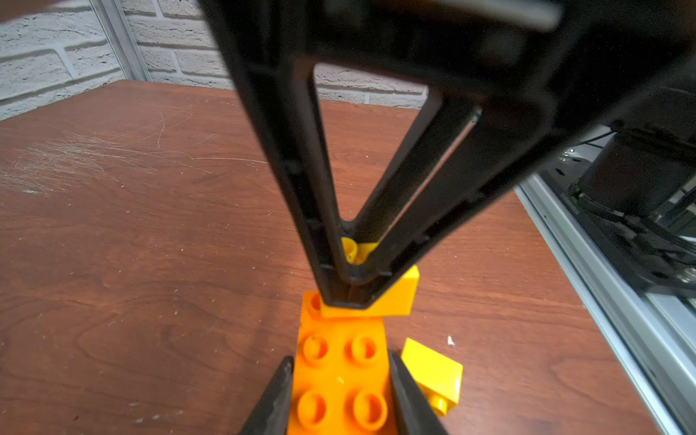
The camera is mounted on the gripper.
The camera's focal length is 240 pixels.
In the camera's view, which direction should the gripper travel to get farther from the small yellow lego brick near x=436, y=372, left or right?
left
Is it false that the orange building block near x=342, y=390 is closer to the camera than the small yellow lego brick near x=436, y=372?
no
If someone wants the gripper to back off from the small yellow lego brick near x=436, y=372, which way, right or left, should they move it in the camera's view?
left
